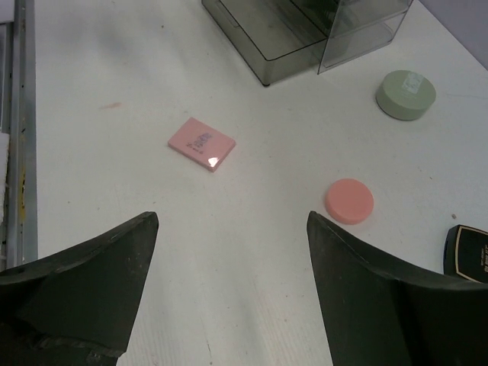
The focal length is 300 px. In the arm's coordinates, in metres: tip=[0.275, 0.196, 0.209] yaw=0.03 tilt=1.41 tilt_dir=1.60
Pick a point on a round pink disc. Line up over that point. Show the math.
Round pink disc: at (349, 202)
Where the gripper would land: (226, 293)
Offset right in the picture: about 0.140 m
Offset up in the picture: about 0.102 m
Picture right, in the arm's axes = (cos(yaw), sin(yaw)) = (cos(0.03), sin(0.03)) = (1.000, 0.030)
Picture up, in the arm's axes = (-sin(yaw), cos(yaw)) = (-0.030, 1.000)
Move = offset right * picture right + offset up * picture up = 0.140 * (1.000, 0.030) + 0.102 * (-0.030, 1.000) = (0.137, 0.106) m
Target = tip + move = (0.275, 0.196) + (0.137, 0.106) = (0.412, 0.302) m
Length of the move = sqrt(0.137^2 + 0.106^2) = 0.173 m
Lined up already (within 0.02 m)? 0.173 >= 0.02, so no
